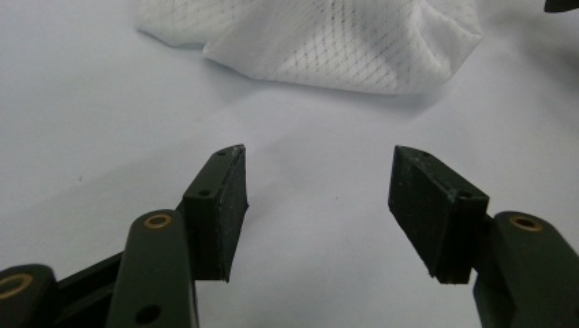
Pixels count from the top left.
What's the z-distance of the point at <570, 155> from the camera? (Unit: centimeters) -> 23.2 cm
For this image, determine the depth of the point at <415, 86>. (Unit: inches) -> 7.4 in
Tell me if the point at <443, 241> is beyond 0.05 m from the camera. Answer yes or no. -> yes
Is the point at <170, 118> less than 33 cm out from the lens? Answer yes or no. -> yes
